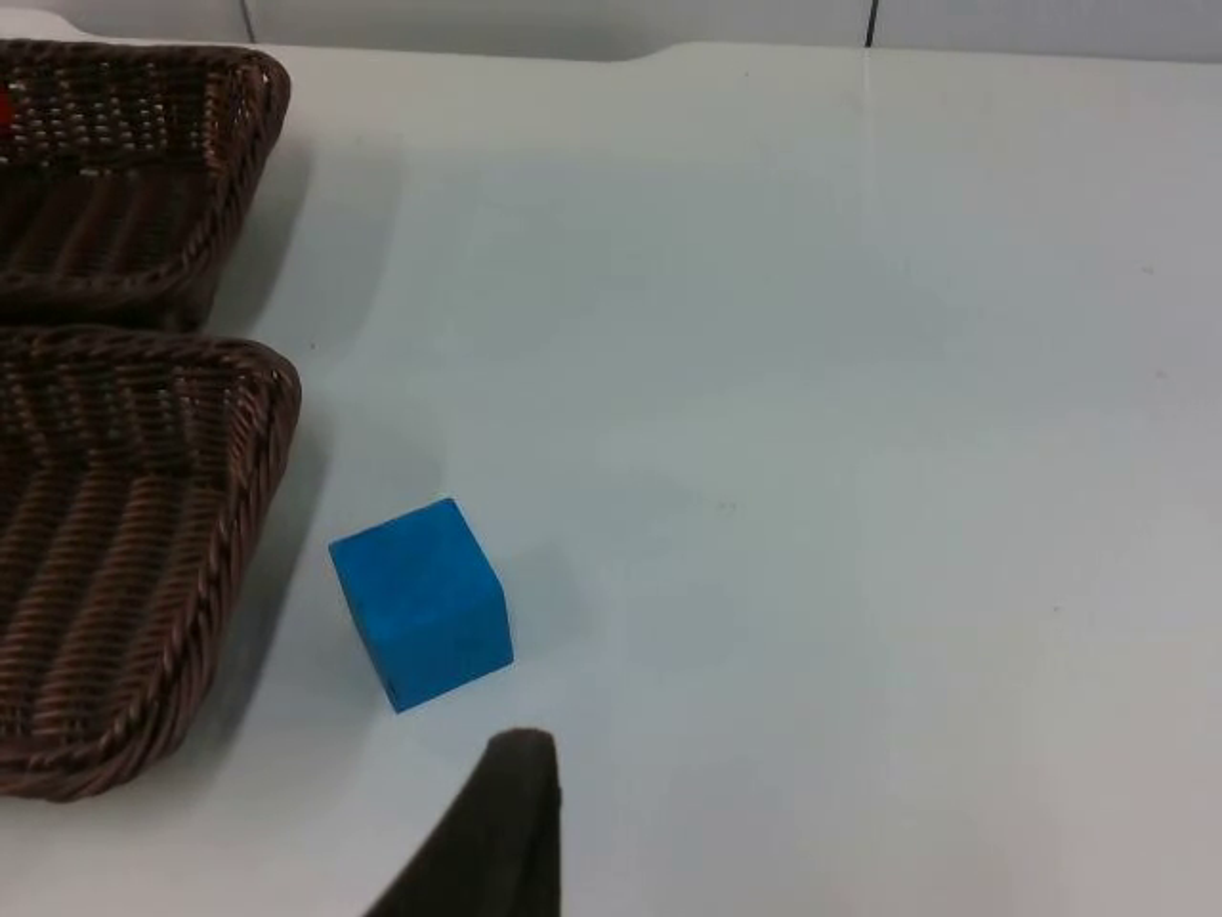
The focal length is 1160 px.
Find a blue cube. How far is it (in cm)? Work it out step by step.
Location: (422, 602)
Opposite edges: (395, 521), (461, 686)
Size in the image = sqrt((461 - 395)^2 + (686 - 521)^2) = 178 px
Real size ≈ 6.7 cm
Distance = focal length * real size / size in the image = 1160 * 6.7 / 178 = 43.7 cm
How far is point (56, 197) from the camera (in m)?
0.61
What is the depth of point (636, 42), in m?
0.74
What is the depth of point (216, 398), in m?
0.47
